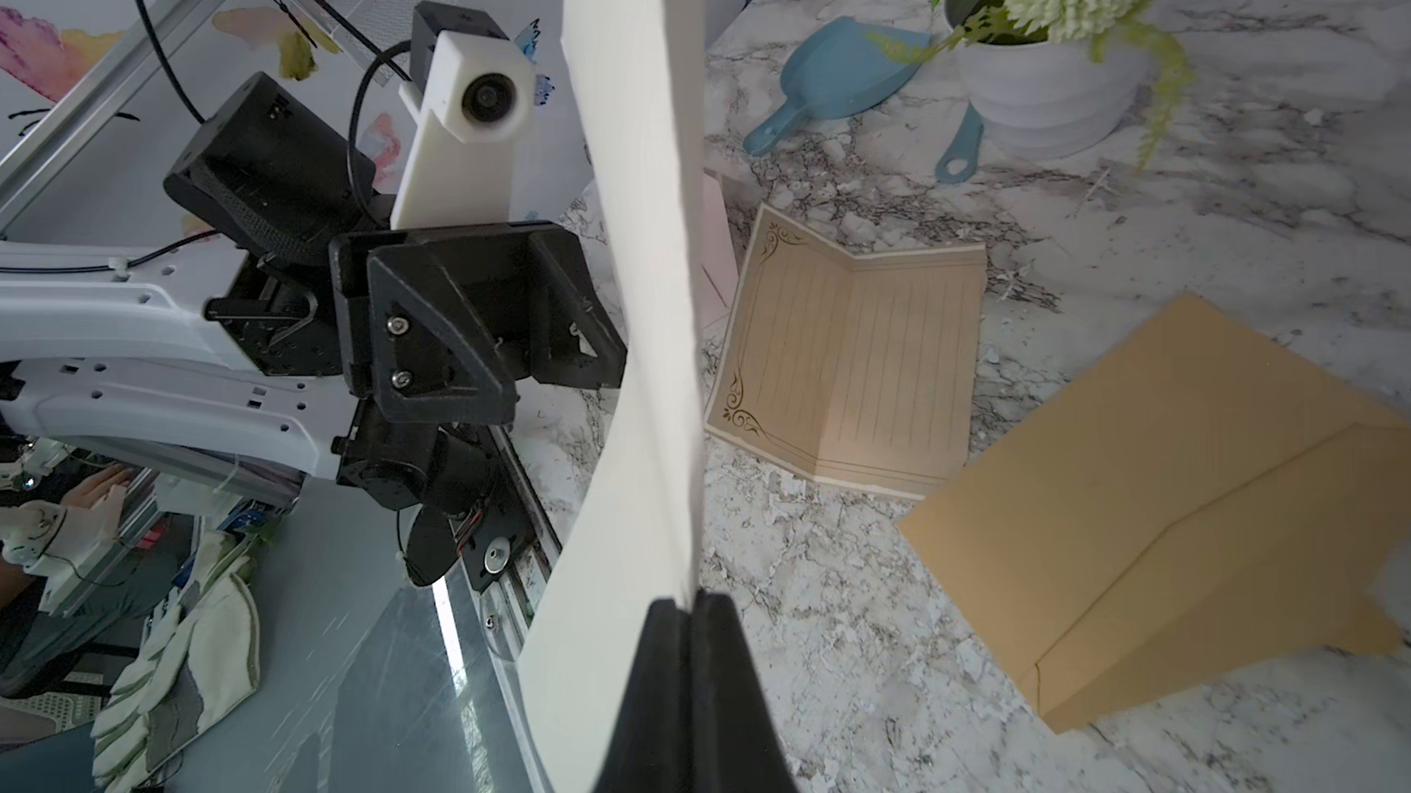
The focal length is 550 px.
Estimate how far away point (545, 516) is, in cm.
50.6
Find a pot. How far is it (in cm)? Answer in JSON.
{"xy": [1055, 84], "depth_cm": 35.3}
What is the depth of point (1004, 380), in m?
0.363
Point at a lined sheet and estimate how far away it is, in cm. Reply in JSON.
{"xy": [846, 359], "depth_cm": 42.8}
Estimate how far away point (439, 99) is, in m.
0.188
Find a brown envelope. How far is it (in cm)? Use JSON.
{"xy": [1163, 496], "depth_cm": 29.4}
